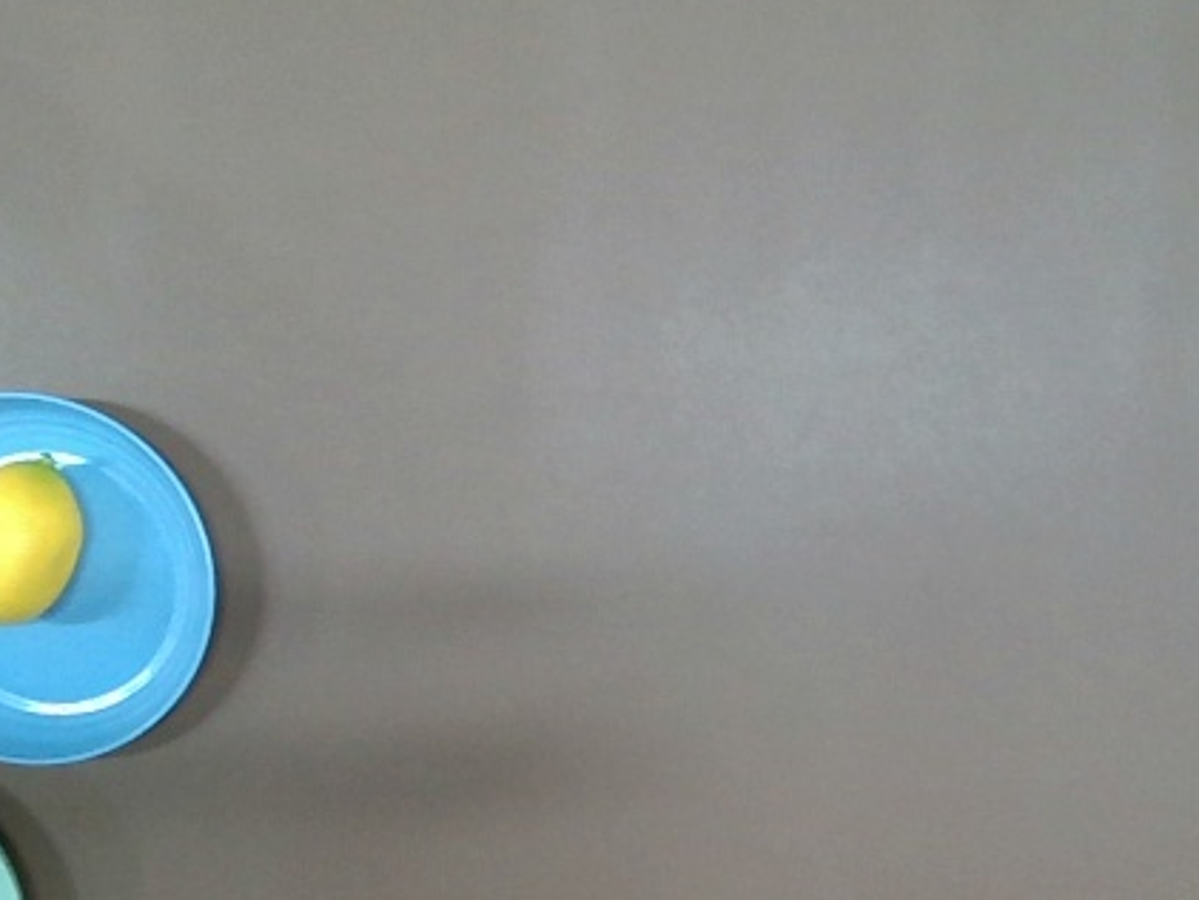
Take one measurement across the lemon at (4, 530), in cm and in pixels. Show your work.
Real span ≈ 8.0 cm
Endpoints: (4, 465), (4, 622)
Apparent span = 622 − 465 = 157 px
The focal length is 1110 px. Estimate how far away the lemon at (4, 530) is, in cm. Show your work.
Depth = focal length × real span / apparent span = 1110 × 8.0 / 157 = 56.6 cm
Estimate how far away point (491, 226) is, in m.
0.588
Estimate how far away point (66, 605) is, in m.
0.607
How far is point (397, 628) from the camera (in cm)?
61.8
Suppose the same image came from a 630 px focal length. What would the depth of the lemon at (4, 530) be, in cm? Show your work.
Depth = focal length × real span / apparent span = 630 × 8.0 / 157 = 32.1 cm
